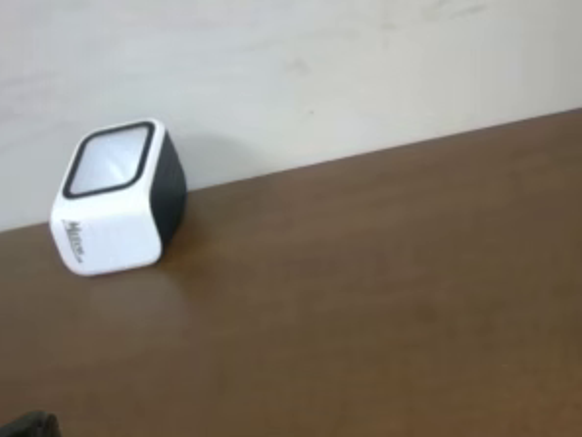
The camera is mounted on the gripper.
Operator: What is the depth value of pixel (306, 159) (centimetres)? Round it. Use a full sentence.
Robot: Looking through the camera, pixel (306, 159) is about 64 cm away.
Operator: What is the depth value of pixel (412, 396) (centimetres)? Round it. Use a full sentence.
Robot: Looking through the camera, pixel (412, 396) is about 33 cm away.
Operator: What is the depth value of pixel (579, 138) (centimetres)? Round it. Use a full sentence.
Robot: Looking through the camera, pixel (579, 138) is about 53 cm away.
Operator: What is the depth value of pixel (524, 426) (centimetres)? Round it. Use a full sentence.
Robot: Looking through the camera, pixel (524, 426) is about 29 cm away.
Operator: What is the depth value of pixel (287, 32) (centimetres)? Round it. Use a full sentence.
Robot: Looking through the camera, pixel (287, 32) is about 58 cm away.
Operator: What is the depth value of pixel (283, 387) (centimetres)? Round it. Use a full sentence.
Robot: Looking through the camera, pixel (283, 387) is about 37 cm away.
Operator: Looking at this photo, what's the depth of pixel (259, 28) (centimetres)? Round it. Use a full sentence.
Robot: The range from the camera to pixel (259, 28) is 59 cm.
